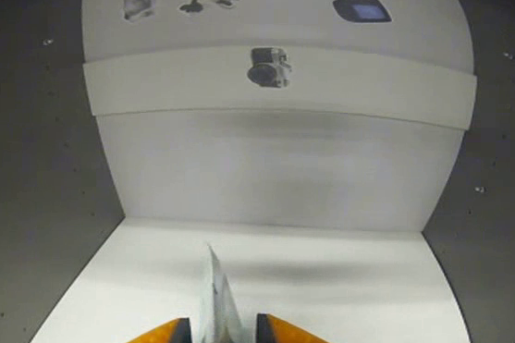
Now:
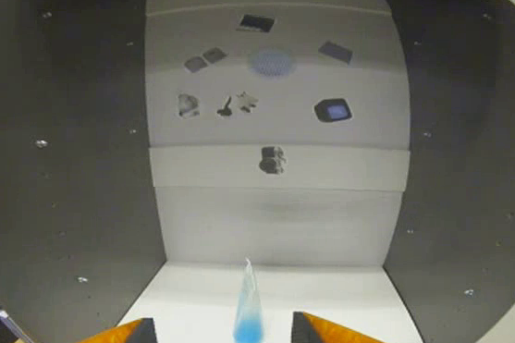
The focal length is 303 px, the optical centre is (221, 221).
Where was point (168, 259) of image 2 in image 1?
[126, 216]
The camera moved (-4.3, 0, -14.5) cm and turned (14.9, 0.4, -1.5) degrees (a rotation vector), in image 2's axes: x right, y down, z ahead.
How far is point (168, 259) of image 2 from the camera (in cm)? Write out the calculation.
Match in image 1: (126, 216)
Lens distortion: too large to triangulate
Depth ≈ 52.3 cm
